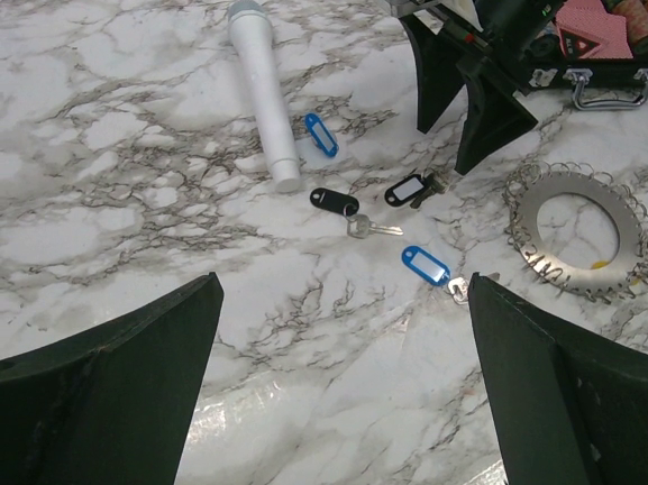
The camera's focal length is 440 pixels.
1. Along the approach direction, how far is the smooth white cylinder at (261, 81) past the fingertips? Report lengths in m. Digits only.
0.319
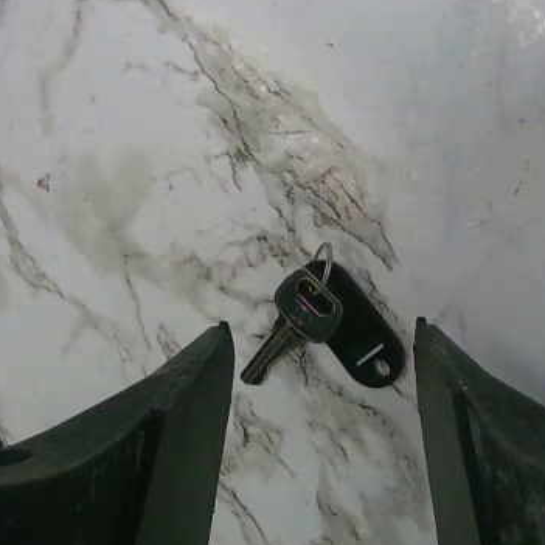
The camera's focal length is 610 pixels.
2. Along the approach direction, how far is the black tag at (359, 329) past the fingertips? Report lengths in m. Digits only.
0.032
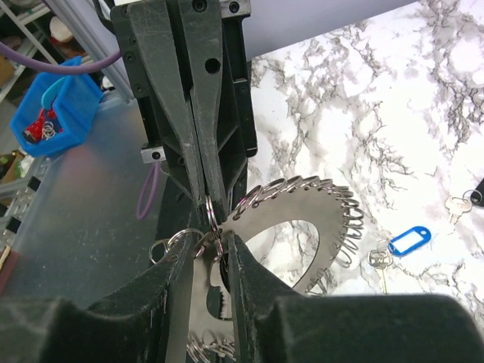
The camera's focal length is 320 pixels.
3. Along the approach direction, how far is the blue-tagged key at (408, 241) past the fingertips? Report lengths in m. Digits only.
0.115
